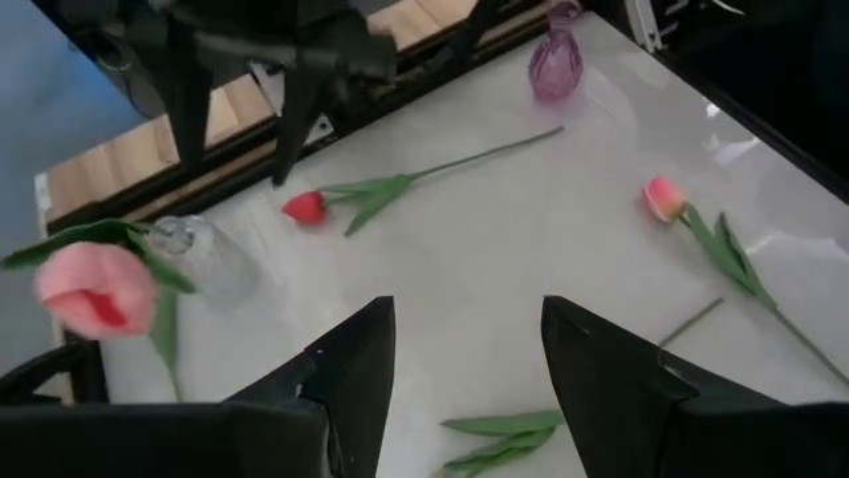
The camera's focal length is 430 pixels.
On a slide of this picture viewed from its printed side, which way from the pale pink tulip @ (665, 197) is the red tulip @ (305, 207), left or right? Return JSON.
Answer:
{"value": "left"}
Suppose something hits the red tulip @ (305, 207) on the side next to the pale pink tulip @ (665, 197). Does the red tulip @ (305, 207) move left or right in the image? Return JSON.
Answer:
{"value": "left"}
